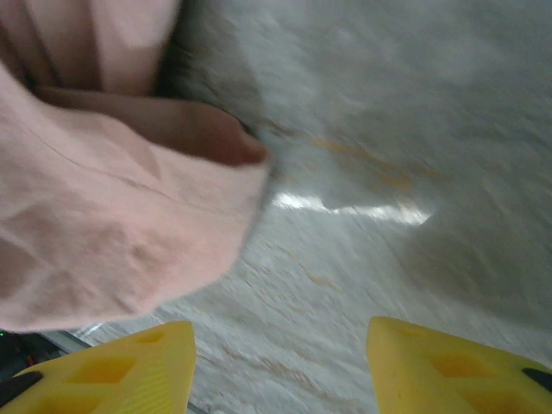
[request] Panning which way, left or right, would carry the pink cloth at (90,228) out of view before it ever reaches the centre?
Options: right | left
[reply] right
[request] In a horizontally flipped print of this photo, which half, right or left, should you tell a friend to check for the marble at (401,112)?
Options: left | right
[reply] left
